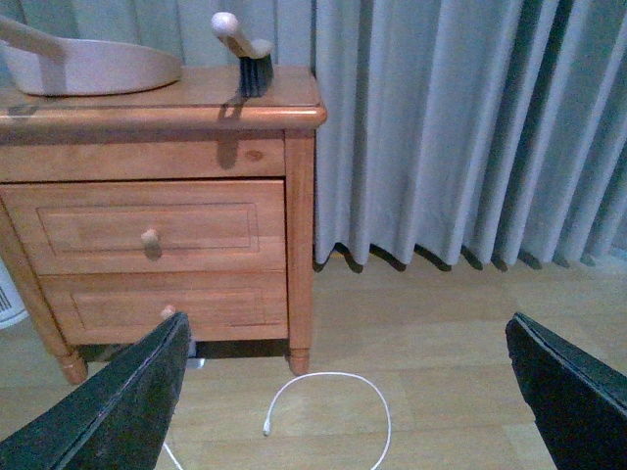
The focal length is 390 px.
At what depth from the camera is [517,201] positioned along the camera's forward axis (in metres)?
0.939

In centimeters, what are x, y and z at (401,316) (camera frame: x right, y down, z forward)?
(21.0, 18.5, 93.4)

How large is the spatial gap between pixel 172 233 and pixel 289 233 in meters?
0.168

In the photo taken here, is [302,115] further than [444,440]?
No

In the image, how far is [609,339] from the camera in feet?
2.894

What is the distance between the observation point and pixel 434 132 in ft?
2.864

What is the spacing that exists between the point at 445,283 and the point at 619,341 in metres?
0.398

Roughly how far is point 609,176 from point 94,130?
1065mm

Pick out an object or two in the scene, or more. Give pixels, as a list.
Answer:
- white cable [338, 373]

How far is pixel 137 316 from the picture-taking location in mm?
632

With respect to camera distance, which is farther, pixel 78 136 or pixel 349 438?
pixel 349 438

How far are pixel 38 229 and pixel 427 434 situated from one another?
69.3 cm

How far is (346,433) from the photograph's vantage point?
65.2 cm

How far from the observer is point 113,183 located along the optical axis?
52.2cm

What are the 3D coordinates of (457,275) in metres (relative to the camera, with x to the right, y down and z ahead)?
(0.396, 0.099, 1.075)

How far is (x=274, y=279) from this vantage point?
61.8 centimetres

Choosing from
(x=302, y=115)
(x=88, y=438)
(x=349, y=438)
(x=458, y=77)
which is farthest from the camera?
(x=458, y=77)

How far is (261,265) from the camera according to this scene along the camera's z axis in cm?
60.3
